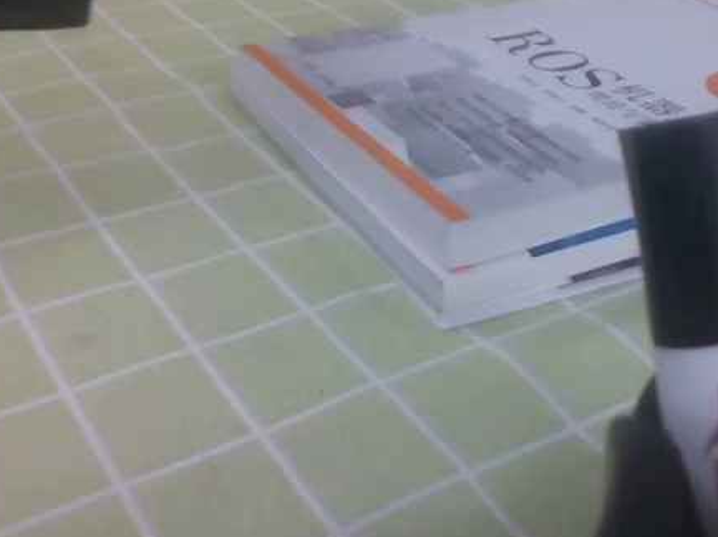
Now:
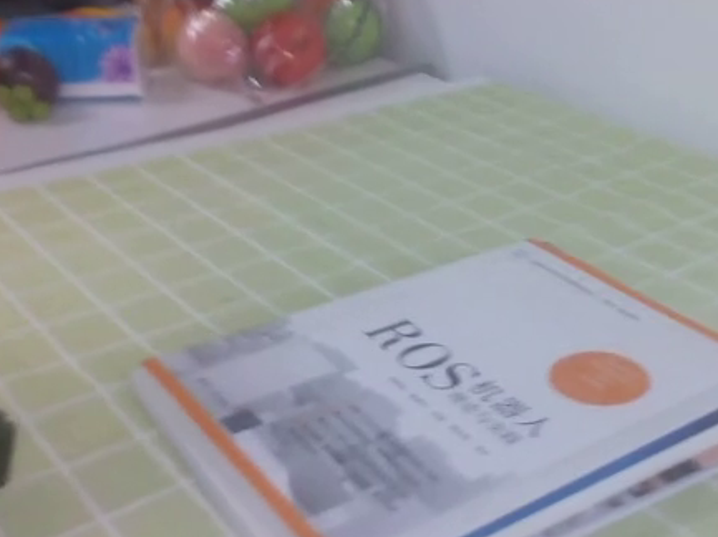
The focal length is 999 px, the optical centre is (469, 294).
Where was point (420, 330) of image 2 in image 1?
[552, 40]
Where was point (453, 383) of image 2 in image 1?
[593, 84]
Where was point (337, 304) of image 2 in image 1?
[457, 14]
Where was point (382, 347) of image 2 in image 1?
[509, 50]
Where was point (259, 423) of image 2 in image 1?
[372, 102]
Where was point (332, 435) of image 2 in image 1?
[456, 116]
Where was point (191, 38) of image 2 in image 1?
out of view
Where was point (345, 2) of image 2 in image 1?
out of view
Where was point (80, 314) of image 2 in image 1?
[172, 29]
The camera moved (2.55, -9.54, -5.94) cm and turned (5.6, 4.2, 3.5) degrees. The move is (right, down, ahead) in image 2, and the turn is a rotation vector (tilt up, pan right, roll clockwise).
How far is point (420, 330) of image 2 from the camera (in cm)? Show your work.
In image 1: (552, 40)
Lens distortion: small
With the camera's turn undone = (552, 40) rotated by (-5.6, -4.2, -3.5) degrees = (465, 140)
Shift in y = 140 − 330 = -190 px
Pixels from centre = 140 − 294 = -154 px
Depth = (focal length × move down − pixels from centre × move ahead) ÷ shift = (999 × (-9.54) − (-154) × (-5.94)) ÷ (-190) = (-9530.46 − 914.76) ÷ (-190) = -10445.22 ÷ (-190) = 55.0 cm
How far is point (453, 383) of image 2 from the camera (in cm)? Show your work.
In image 1: (593, 84)
Lens distortion: small
With the camera's turn undone = (593, 84) rotated by (-5.6, -4.2, -3.5) degrees = (508, 180)
Shift in y = 180 − 383 = -203 px
Pixels from centre = 180 − 294 = -114 px
Depth = (focal length × move down − pixels from centre × move ahead) ÷ shift = (999 × (-9.54) − (-114) × (-5.94)) ÷ (-203) = (-9530.46 − 677.16) ÷ (-203) = -10207.62 ÷ (-203) = 50.3 cm
